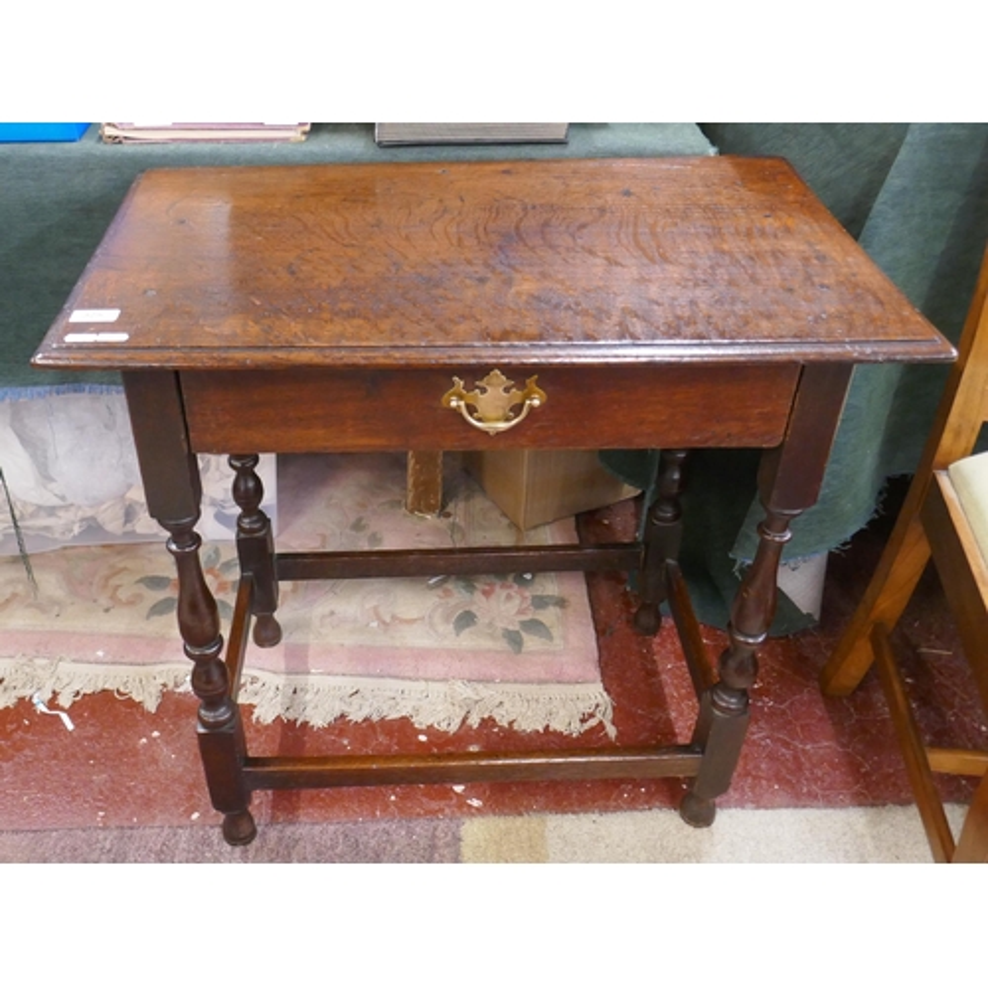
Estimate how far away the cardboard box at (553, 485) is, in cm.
160.7
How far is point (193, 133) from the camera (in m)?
1.183
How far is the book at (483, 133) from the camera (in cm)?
120.0
